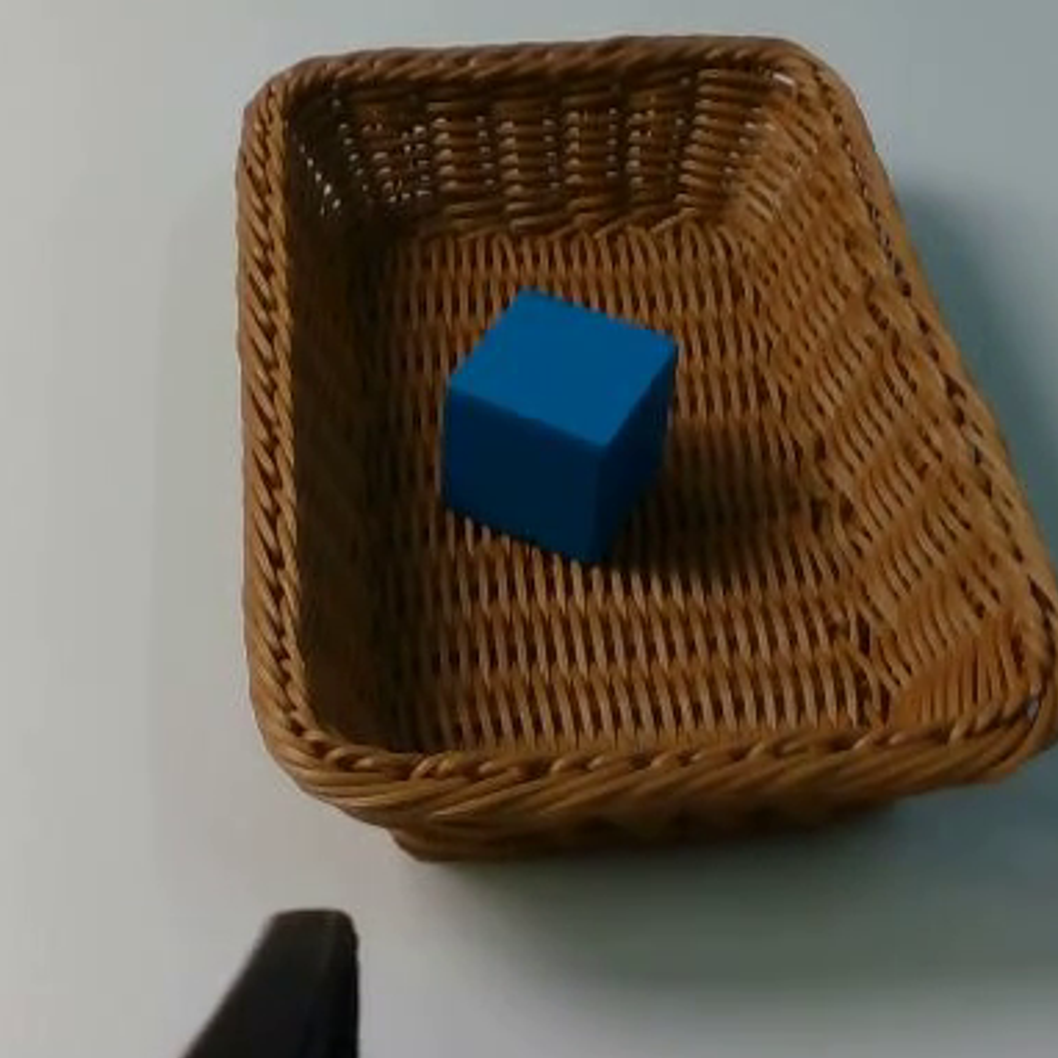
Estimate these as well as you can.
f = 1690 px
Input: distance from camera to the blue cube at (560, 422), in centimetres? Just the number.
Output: 47
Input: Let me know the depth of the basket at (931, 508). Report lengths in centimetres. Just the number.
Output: 47
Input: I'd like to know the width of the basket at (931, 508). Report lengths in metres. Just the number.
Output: 0.20
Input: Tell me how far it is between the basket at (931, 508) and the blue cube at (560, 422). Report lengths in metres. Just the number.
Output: 0.10
